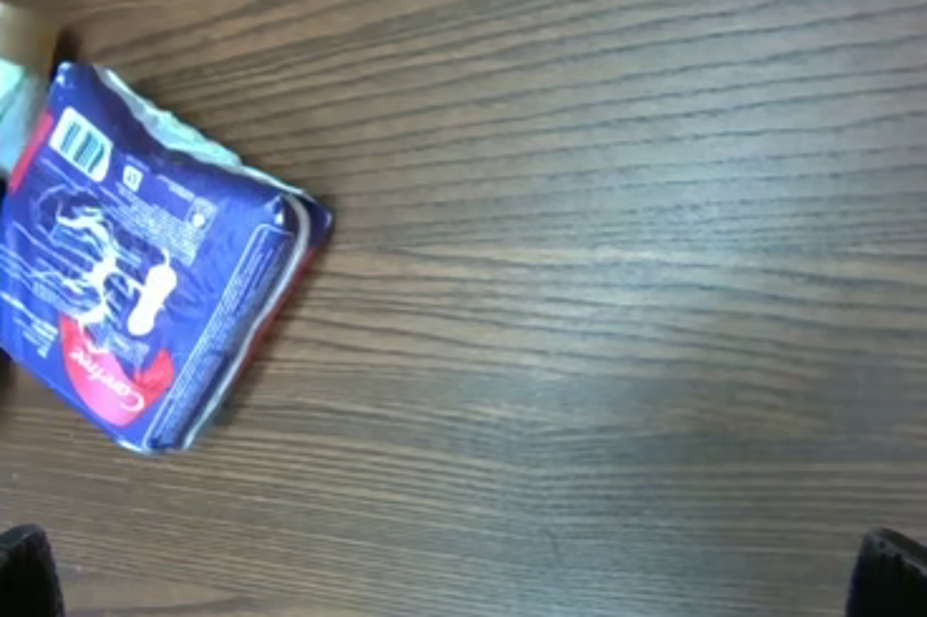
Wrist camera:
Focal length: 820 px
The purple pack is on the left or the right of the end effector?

Left.

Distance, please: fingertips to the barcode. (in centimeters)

30.3 centimetres.

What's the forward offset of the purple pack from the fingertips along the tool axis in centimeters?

23.1 centimetres.

